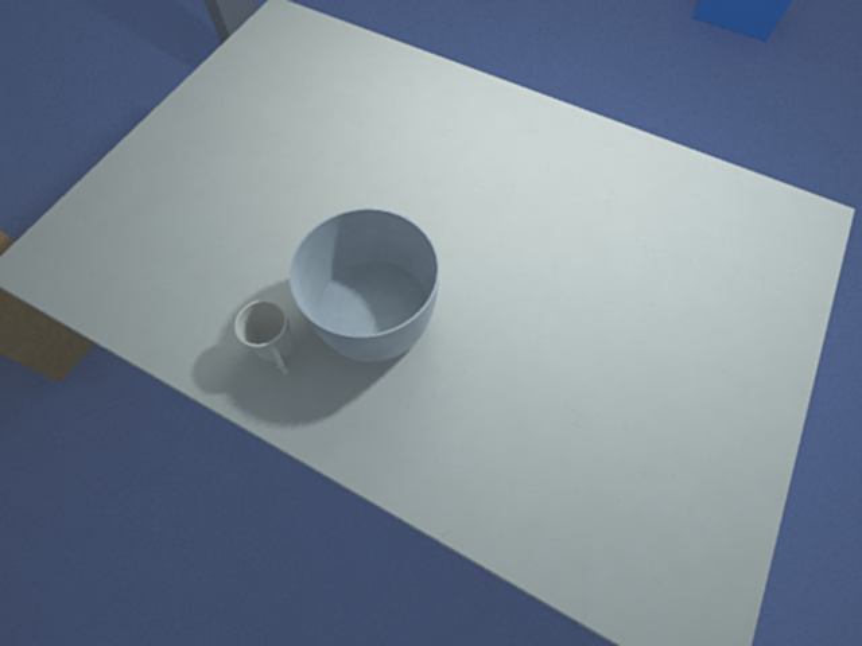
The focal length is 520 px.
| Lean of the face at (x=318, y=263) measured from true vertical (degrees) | 7° |
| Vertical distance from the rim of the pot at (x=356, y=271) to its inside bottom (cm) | 14.5 centimeters |
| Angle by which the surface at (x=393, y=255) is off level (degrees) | 79° |
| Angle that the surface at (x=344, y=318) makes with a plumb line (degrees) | 90° |
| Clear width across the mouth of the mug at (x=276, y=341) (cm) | 8.0 centimeters |
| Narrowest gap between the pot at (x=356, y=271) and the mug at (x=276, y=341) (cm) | 2.7 centimeters |
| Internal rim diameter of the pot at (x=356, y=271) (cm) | 23.9 centimeters |
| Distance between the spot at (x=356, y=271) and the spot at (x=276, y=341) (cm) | 22.8 centimeters |
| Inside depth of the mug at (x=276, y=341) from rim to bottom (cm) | 8.6 centimeters |
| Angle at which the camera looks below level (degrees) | 65° |
